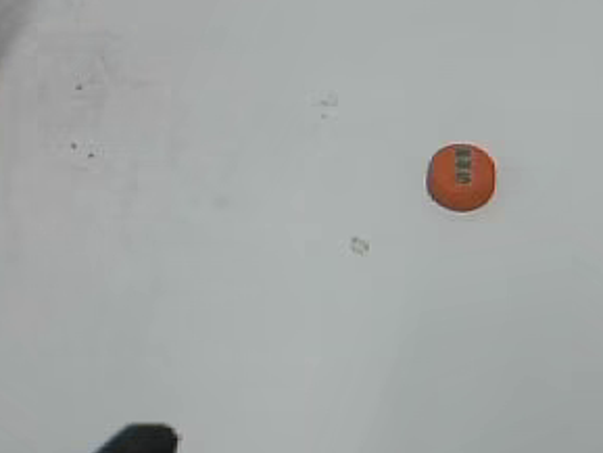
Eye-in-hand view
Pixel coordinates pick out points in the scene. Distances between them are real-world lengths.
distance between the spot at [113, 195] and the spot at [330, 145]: 0.09 meters
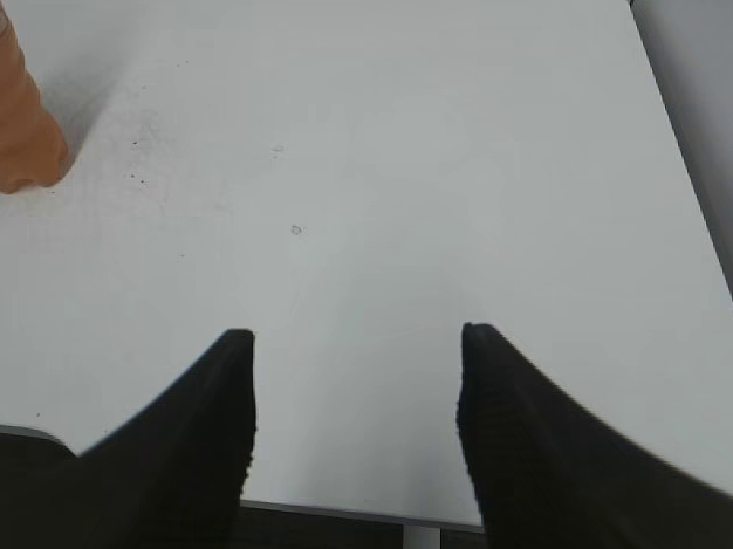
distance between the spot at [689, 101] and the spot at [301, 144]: 0.36 meters
